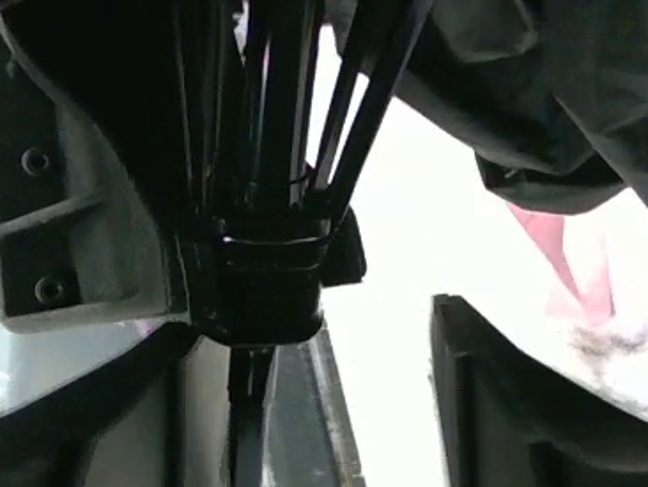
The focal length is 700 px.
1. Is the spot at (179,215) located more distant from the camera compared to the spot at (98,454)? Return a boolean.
True
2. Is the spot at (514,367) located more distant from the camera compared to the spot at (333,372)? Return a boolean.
False
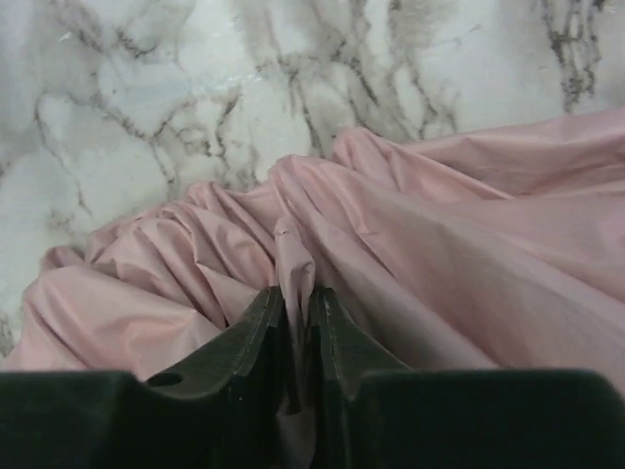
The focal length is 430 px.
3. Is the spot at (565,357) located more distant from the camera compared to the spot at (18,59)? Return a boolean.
False
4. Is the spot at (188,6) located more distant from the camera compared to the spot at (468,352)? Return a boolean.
True
